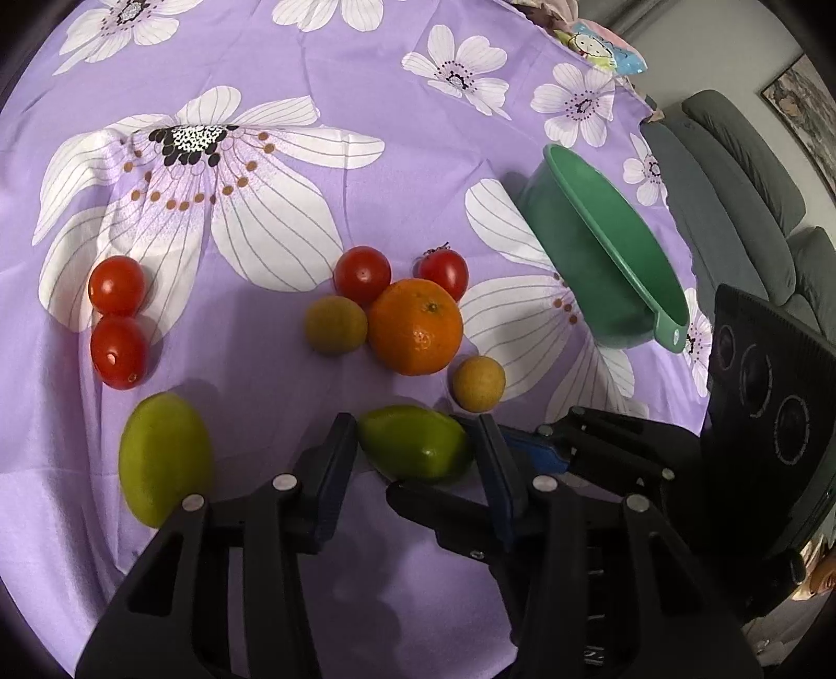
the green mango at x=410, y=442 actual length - 40 millimeters
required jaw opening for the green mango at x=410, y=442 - 26 millimeters
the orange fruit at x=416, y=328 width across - 39 millimeters
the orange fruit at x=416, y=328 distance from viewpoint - 126 millimeters
